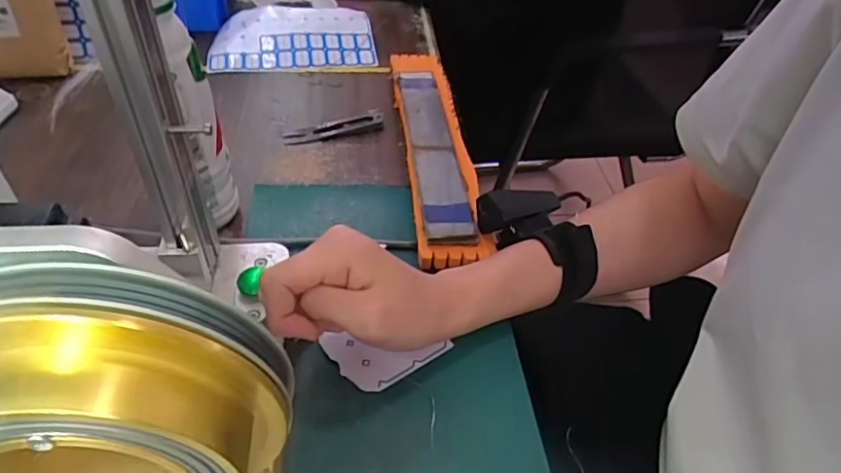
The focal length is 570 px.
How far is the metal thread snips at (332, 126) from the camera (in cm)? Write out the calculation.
Endpoints: (284, 143), (382, 117)
Physical size ≈ 10.5 cm
Apparent size = √((382 − 284)² + (143 − 117)²) = 101 px
Distance = focal length × physical size ÷ apparent size = 570 × 10.5 ÷ 101 = 59.3 cm
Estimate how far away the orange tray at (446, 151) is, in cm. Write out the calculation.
Endpoints: (425, 54), (457, 266)
Physical size ≈ 21.3 cm
Apparent size = √((457 − 425)² + (266 − 54)²) = 214 px
Distance = focal length × physical size ÷ apparent size = 570 × 21.3 ÷ 214 = 56.7 cm
